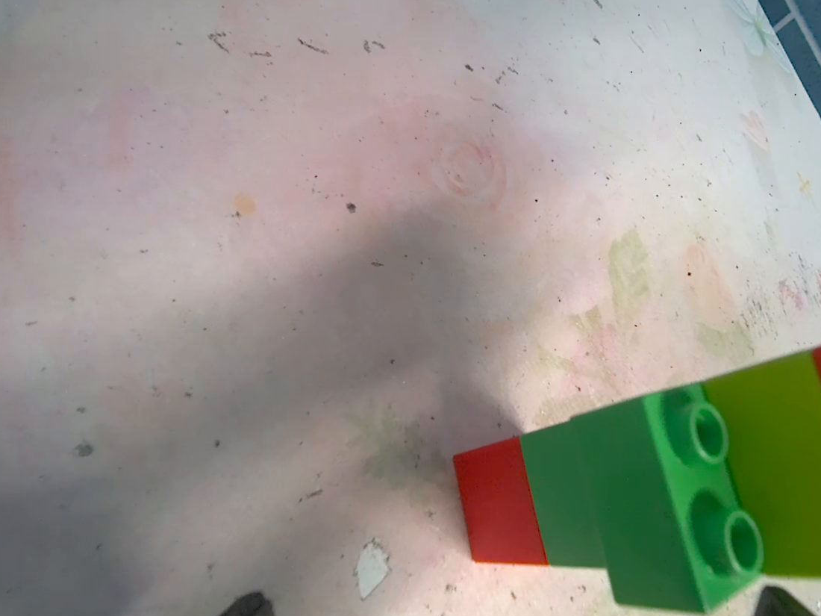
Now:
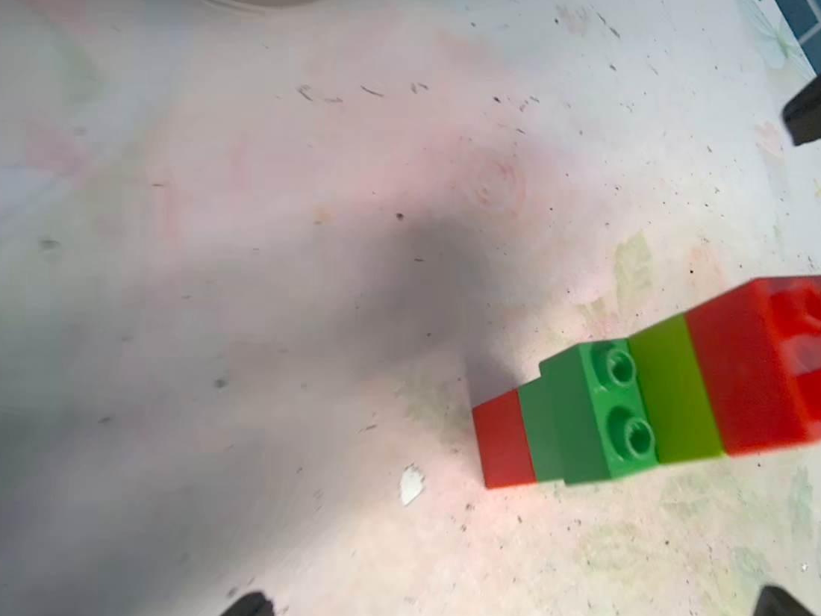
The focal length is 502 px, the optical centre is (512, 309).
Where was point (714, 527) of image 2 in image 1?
hidden
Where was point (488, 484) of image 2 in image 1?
[475, 555]
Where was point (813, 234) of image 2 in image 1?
[802, 231]
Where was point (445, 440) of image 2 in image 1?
[416, 501]
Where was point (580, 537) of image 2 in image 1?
[585, 607]
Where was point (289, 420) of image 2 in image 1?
[194, 494]
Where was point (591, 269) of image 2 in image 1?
[584, 272]
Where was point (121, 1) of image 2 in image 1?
out of view
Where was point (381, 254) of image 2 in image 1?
[326, 257]
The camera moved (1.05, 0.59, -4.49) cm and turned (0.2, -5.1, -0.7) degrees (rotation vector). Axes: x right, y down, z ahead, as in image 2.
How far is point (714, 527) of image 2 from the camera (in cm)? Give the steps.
Same point in image 1: hidden, so can't triangulate
Estimated depth ~ 25.3 cm
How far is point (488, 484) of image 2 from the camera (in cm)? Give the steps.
Same point in image 1: (475, 555)
Lens distortion: small, but non-square pixels can throw off triangulation
Estimated depth ~ 19.7 cm
